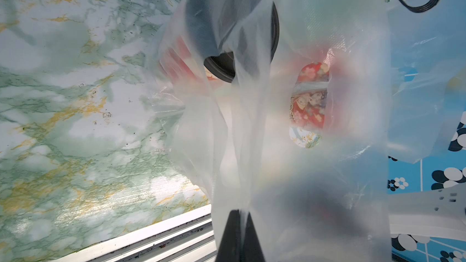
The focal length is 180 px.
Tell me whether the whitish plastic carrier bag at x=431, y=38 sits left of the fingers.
No
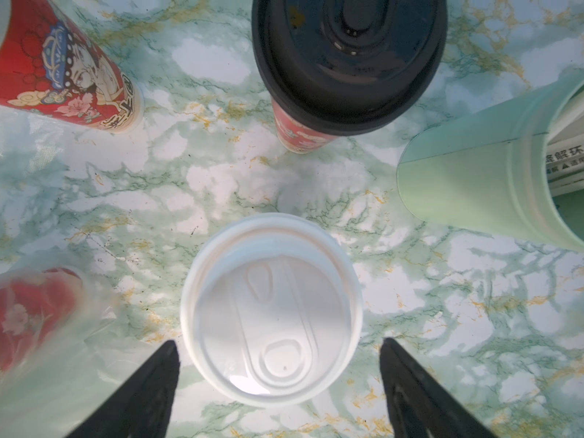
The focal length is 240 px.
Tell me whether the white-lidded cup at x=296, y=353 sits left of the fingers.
No
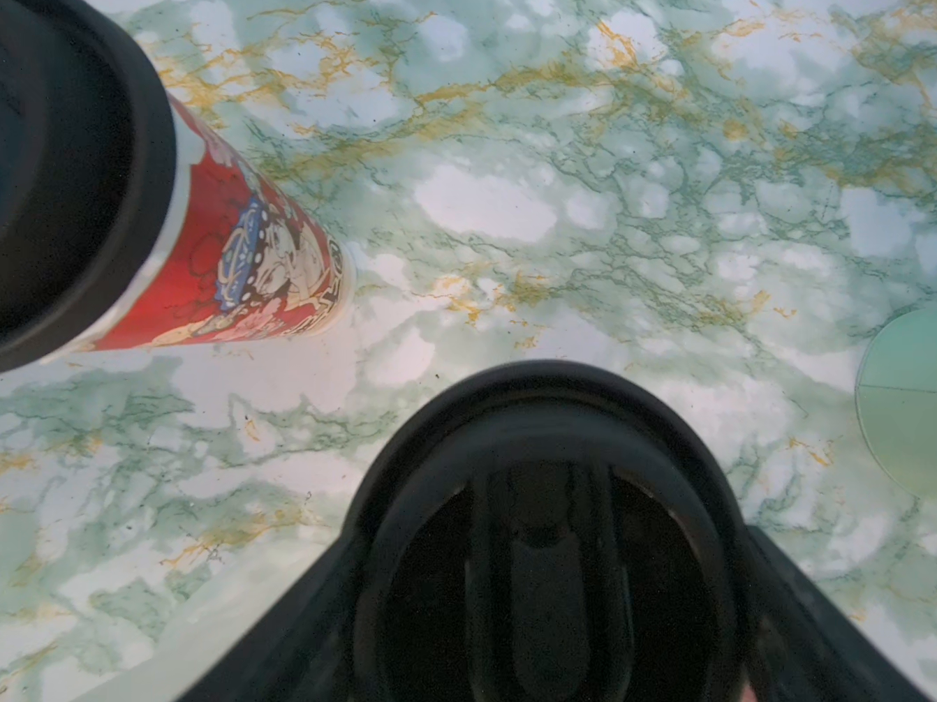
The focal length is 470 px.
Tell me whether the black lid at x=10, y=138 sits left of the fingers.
Yes
